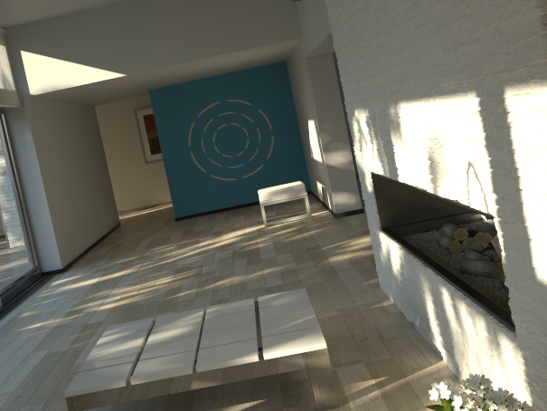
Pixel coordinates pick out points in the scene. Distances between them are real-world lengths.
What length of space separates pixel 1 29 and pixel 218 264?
12.9 ft

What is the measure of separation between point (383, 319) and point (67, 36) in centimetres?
610

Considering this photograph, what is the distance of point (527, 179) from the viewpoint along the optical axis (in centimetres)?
230

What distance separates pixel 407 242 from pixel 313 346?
126 centimetres

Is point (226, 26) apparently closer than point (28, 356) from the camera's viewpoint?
No

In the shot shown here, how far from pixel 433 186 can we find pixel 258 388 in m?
1.42

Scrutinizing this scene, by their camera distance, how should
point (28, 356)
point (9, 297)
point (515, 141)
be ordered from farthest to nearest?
point (9, 297)
point (28, 356)
point (515, 141)

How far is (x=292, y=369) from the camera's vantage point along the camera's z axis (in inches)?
144

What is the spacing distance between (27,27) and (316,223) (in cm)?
420

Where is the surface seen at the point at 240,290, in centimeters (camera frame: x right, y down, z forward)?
(-27, 70, 667)

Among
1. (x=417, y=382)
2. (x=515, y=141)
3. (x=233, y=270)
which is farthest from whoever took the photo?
(x=233, y=270)

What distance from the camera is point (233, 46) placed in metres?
9.55

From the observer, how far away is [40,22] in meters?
9.43

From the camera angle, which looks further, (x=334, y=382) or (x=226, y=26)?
(x=226, y=26)

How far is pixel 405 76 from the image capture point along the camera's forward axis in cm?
361

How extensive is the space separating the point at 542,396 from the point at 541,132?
897 mm

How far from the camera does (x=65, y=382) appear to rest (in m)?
4.89

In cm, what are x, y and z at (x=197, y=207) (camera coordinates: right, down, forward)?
(-125, 4, 1317)

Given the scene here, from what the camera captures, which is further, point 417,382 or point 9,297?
point 9,297

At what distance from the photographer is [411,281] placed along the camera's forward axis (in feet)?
14.6

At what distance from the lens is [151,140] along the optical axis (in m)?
16.8

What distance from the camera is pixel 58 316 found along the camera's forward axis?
23.1ft

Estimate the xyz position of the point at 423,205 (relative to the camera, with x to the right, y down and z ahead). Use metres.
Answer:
(0.96, 0.00, 5.28)
